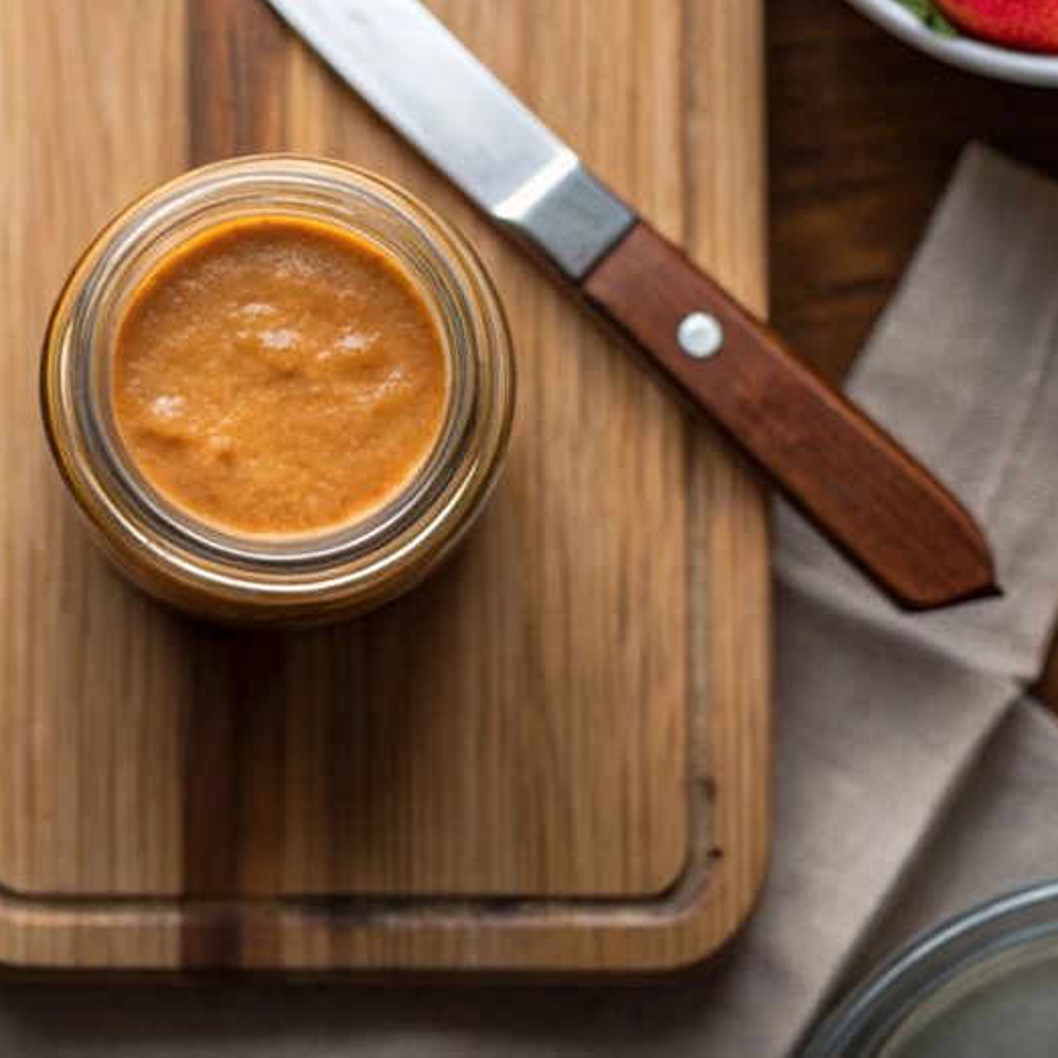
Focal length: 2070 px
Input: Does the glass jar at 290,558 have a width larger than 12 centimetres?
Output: Nope
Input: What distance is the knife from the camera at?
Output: ~35.9 centimetres
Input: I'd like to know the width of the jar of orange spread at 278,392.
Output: ~7.4 centimetres
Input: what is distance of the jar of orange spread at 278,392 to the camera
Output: ~32.6 centimetres
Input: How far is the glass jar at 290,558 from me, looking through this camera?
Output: ~31.4 centimetres
